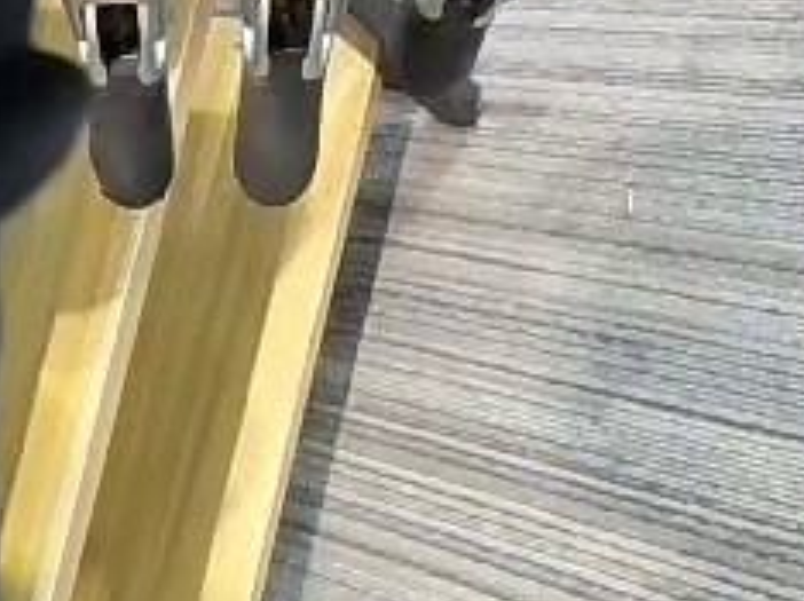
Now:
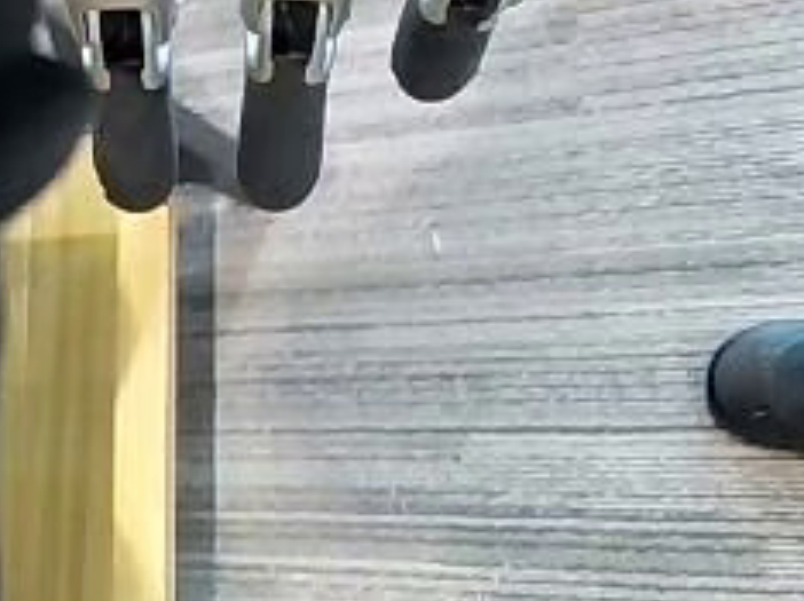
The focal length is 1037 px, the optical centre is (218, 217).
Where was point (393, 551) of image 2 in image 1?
[507, 488]
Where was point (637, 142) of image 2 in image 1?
out of view
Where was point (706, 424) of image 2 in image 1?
out of view
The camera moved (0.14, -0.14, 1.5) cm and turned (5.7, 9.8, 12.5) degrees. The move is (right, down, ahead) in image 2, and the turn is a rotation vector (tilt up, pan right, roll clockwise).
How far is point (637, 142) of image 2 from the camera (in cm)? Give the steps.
In image 1: out of view, so can't triangulate
Estimated depth: about 55.8 cm
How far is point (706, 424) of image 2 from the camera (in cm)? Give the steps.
In image 1: out of view, so can't triangulate
Estimated depth: about 52.6 cm
